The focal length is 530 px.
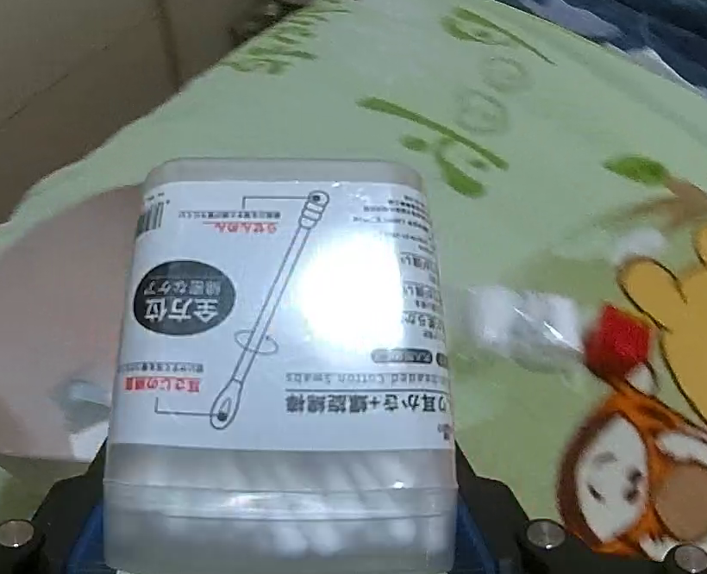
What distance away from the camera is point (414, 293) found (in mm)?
104

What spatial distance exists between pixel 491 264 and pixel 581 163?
219mm

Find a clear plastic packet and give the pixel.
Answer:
[518, 317]

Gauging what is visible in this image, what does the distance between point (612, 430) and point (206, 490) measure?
1.324ft

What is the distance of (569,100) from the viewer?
673 mm

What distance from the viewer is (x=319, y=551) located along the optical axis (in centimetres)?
8.3

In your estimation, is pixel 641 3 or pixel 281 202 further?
pixel 641 3

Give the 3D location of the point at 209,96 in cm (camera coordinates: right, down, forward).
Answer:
(-17.5, -24.0, 61.9)

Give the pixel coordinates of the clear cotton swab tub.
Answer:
(281, 373)

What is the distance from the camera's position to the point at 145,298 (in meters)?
0.096

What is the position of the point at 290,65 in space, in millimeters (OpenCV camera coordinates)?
(-76, -293, 657)

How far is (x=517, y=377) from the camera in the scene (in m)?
0.420

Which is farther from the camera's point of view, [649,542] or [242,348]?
[649,542]

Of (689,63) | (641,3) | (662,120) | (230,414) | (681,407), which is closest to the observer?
(230,414)

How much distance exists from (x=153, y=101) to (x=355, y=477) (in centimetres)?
143.1

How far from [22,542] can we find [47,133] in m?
1.229

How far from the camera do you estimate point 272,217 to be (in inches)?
4.18

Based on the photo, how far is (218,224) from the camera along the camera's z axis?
0.104 meters

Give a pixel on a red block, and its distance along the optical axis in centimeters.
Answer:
(622, 334), 39.8 centimeters

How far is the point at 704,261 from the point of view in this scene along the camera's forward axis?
1.665ft
